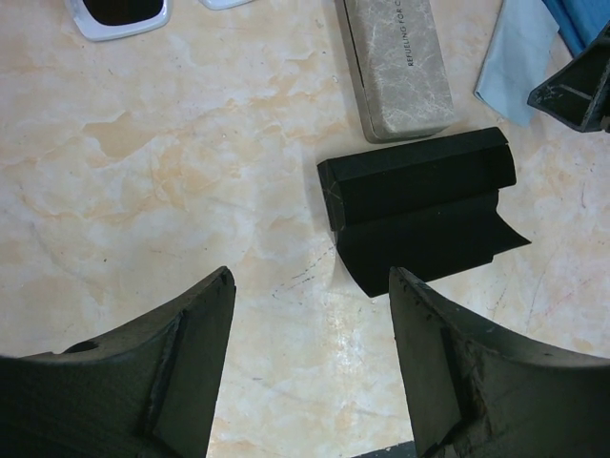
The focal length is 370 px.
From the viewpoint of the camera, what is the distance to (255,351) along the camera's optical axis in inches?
10.28

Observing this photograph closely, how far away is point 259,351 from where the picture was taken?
26.2cm

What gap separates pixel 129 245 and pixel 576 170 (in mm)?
415

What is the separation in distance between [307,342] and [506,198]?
22.5 centimetres

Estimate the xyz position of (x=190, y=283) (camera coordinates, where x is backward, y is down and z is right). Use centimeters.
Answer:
(-25.2, 3.7, -8.1)

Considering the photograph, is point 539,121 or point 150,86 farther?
point 539,121

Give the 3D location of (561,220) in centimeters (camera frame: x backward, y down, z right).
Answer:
(-36.1, -0.8, 24.7)

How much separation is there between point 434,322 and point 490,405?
1.21 inches

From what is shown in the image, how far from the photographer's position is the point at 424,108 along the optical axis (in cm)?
28.1

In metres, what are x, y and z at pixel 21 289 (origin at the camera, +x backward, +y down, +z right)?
(-0.222, 0.036, -0.174)

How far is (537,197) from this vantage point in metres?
0.353

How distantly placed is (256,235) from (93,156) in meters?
0.118

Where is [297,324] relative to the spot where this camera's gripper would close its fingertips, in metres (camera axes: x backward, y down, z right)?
(-0.123, 0.050, -0.010)

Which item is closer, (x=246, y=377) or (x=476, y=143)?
(x=246, y=377)

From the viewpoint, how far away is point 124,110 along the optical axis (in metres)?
0.248

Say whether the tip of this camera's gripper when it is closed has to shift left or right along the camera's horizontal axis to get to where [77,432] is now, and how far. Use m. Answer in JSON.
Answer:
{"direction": "left", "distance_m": 0.037}

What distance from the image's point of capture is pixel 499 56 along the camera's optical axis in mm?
350

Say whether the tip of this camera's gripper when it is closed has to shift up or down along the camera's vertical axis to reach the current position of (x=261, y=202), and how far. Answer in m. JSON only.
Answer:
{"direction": "up", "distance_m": 0.039}

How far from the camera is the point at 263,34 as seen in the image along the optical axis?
11.13 inches

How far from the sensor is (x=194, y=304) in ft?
0.340

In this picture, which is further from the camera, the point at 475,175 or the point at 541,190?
the point at 541,190

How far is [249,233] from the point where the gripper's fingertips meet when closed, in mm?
127

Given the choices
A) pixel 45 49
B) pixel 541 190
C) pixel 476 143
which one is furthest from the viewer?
pixel 541 190

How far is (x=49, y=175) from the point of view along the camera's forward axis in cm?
23.1

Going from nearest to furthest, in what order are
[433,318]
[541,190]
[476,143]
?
[433,318], [476,143], [541,190]

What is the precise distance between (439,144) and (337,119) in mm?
82

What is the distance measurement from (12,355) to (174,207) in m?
0.127
